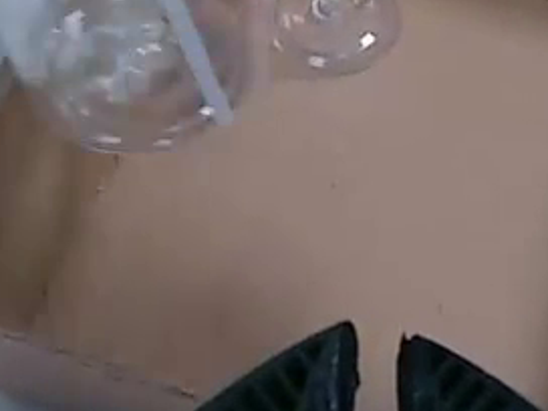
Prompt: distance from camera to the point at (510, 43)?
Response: 26.9 cm

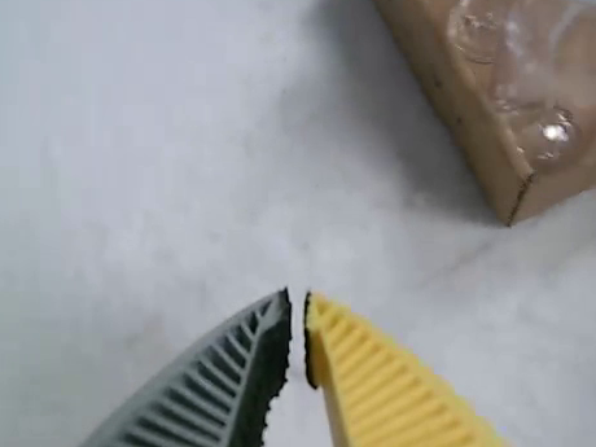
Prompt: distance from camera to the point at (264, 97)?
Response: 28.9 cm

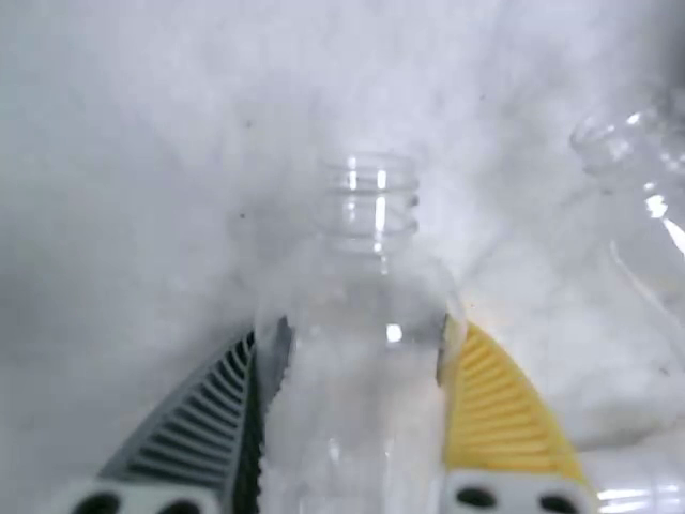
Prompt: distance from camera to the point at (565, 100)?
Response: 10.8 cm

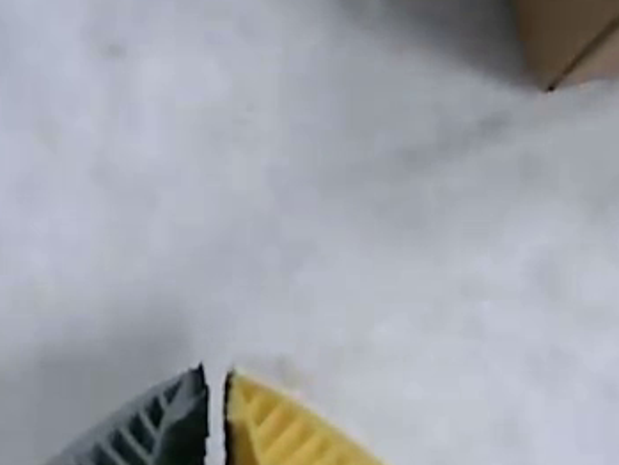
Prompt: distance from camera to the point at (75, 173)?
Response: 16.4 cm

